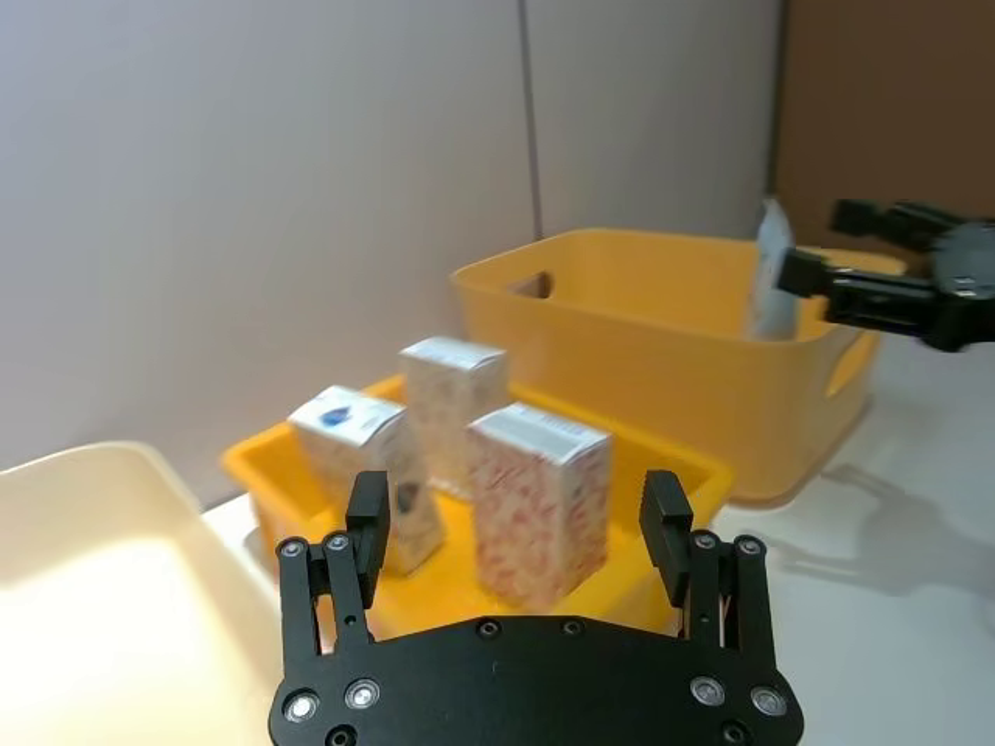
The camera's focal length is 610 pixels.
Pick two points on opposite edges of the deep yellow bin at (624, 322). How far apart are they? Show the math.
Real size ≈ 31.1 cm
Edge pixels: (518, 250), (849, 426)
Size in the image = √((849 - 518)² + (426 - 250)²) = 375 px
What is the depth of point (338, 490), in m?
0.336
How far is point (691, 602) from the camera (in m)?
0.145
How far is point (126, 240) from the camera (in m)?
0.362
